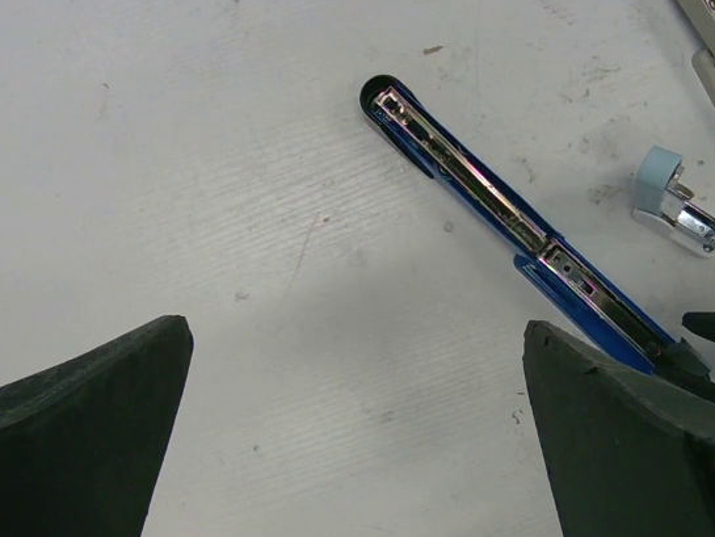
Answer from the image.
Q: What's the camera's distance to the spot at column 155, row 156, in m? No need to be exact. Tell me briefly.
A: The depth is 0.36 metres.
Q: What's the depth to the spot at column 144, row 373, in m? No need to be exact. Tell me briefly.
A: Maybe 0.12 metres.
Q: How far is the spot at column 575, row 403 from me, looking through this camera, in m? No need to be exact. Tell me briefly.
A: Roughly 0.11 metres.
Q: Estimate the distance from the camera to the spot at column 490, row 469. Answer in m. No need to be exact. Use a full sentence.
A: The camera is 0.37 metres from the spot at column 490, row 469.
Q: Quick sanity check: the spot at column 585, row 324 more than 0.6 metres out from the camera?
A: No.
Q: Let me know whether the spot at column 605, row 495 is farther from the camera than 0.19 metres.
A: No.
